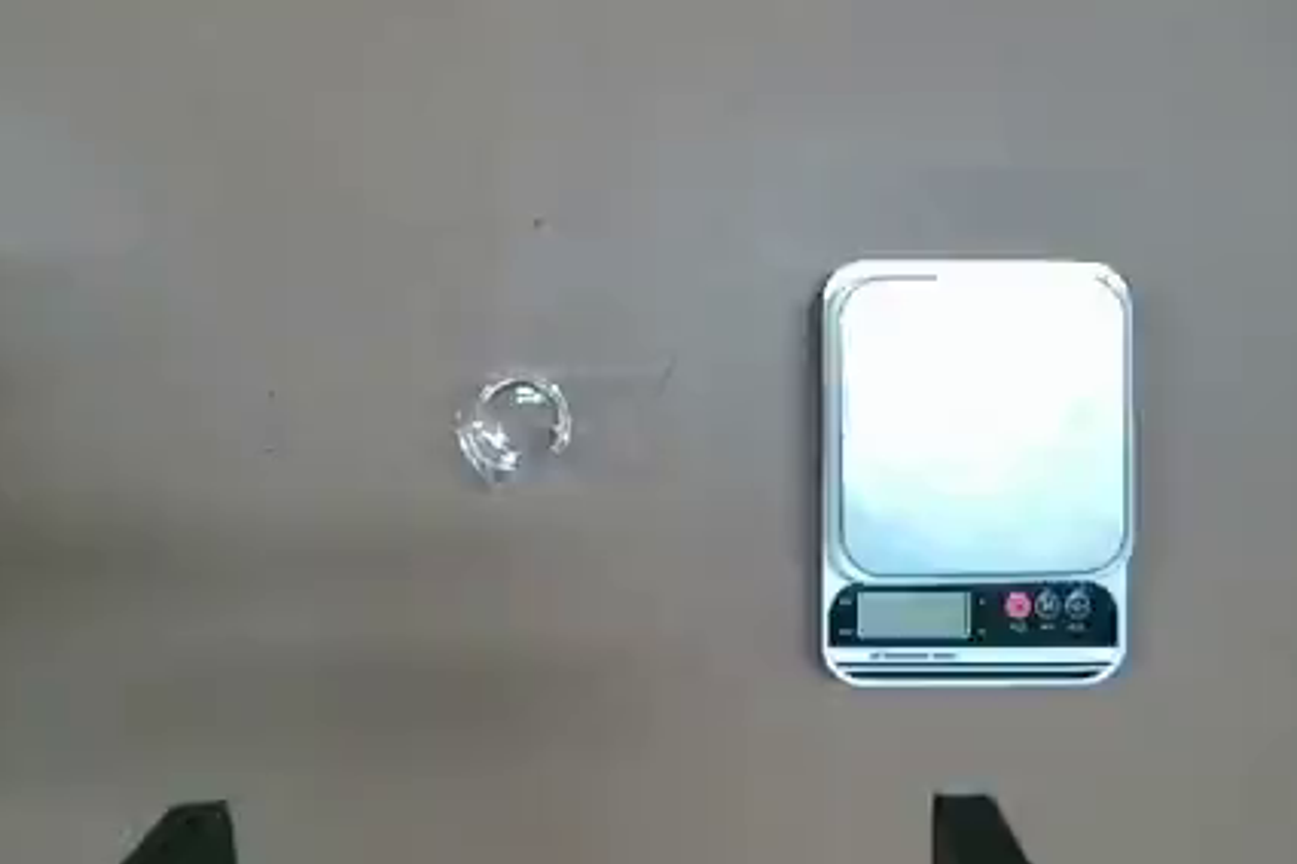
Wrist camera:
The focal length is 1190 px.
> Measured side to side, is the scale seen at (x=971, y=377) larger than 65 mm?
Yep.
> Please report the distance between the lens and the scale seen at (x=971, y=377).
Roughly 0.551 m.
